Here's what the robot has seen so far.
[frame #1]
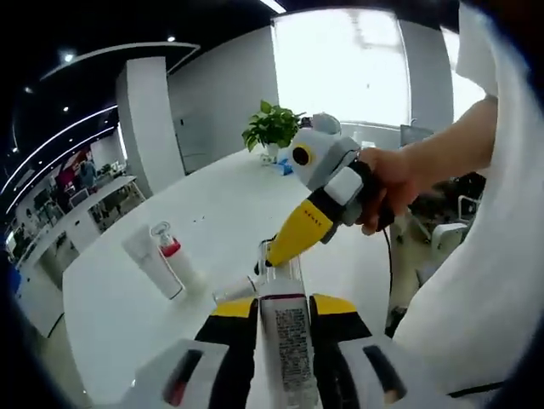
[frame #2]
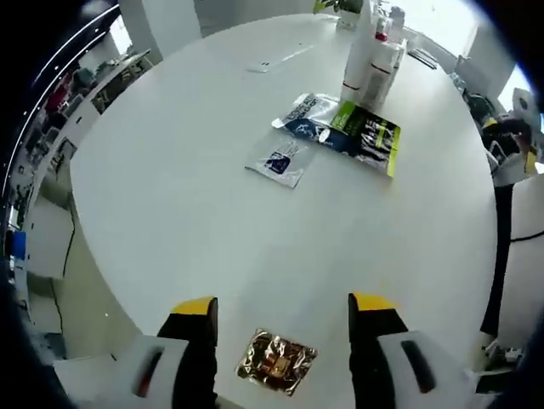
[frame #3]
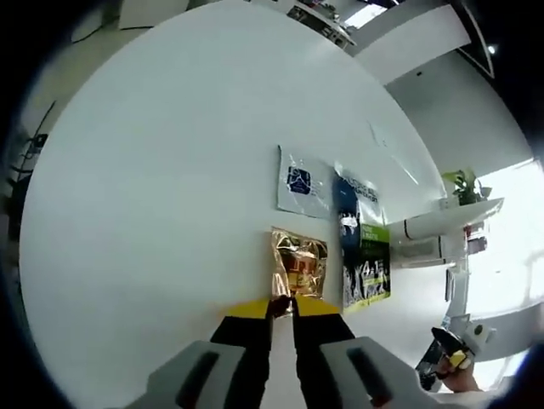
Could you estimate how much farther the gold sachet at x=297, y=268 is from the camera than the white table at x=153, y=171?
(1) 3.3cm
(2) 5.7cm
(1)
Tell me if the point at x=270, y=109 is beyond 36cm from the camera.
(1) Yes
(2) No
(2)
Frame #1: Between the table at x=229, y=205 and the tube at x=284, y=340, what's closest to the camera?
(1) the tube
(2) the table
(1)
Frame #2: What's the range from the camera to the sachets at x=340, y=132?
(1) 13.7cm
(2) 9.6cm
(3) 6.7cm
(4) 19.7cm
(4)
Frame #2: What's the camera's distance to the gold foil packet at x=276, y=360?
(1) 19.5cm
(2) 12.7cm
(2)
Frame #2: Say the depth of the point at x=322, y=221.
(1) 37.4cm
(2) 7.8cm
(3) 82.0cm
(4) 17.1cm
(4)
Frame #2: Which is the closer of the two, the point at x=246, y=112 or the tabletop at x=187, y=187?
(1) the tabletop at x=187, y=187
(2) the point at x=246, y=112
(1)
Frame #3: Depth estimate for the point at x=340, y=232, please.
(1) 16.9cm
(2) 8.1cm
(1)
